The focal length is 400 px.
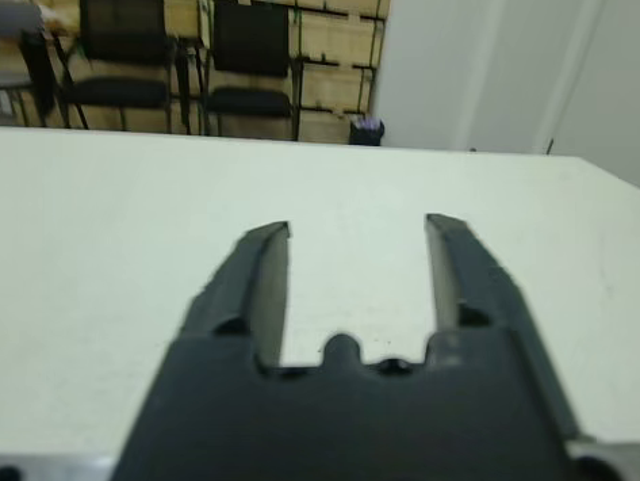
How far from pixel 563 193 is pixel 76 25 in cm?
254.2

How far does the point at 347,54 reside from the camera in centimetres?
250.0

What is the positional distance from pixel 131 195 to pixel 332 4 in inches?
94.21

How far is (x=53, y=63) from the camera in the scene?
214.2cm

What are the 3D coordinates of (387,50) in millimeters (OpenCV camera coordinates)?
(411, -1147, 2418)

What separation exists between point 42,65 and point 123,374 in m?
2.26

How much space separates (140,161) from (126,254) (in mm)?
190

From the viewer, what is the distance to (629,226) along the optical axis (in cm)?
46.4

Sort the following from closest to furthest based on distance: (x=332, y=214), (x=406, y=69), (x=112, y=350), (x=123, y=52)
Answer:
(x=112, y=350) → (x=332, y=214) → (x=123, y=52) → (x=406, y=69)

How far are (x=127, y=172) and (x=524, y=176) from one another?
1.718 feet

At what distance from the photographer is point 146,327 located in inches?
9.94

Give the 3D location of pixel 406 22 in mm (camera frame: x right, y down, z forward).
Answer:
(508, -1276, 2332)

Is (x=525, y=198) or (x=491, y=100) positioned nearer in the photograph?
(x=525, y=198)

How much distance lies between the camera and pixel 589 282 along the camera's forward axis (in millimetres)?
347

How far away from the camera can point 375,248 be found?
358mm

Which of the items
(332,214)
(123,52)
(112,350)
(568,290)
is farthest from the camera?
(123,52)

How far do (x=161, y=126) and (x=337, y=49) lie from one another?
45.25 inches

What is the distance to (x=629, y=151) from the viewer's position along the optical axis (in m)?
1.87

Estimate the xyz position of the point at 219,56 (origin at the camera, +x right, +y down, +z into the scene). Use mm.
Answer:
(-553, -1025, 2296)

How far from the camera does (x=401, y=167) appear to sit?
55.0 centimetres

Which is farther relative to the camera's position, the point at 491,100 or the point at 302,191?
the point at 491,100

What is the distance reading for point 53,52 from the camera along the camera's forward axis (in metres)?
2.14

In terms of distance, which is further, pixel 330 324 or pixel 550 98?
pixel 550 98
